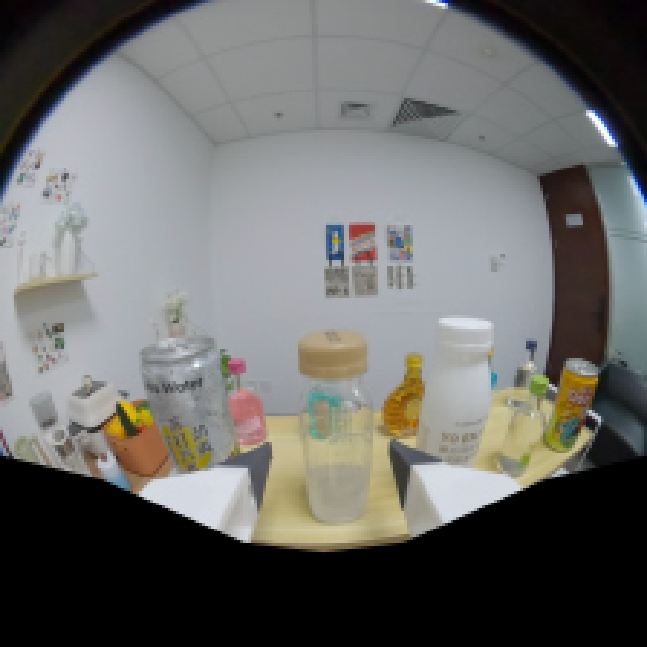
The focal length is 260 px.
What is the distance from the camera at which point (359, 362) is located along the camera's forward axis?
13.1 centimetres

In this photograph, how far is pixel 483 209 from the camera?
5.899 feet

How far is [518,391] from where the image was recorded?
9.85 inches

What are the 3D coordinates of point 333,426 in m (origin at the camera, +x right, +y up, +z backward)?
(0.005, -0.056, -0.132)

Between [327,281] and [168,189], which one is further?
[327,281]

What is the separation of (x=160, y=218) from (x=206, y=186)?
76.7 centimetres

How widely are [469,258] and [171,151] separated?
7.992 feet

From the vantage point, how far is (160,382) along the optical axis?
11.4cm

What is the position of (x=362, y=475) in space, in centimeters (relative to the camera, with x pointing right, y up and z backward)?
(2.5, -9.6, -14.0)

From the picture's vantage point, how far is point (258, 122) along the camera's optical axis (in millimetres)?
1463

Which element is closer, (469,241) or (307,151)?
(307,151)

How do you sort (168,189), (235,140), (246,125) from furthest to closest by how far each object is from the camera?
1. (235,140)
2. (246,125)
3. (168,189)

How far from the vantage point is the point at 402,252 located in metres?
1.88

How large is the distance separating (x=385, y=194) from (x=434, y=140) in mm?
866

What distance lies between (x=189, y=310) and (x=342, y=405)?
1702mm

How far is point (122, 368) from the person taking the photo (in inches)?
33.39

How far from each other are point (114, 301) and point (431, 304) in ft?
7.04

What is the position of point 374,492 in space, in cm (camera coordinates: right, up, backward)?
(4.3, -14.4, -17.9)

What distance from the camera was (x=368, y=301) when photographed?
195.2cm

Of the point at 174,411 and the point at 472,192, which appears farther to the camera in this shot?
the point at 472,192

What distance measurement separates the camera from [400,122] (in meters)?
1.50

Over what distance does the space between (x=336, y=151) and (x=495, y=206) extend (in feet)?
5.15

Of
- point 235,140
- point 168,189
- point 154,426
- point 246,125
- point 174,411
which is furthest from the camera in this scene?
point 235,140
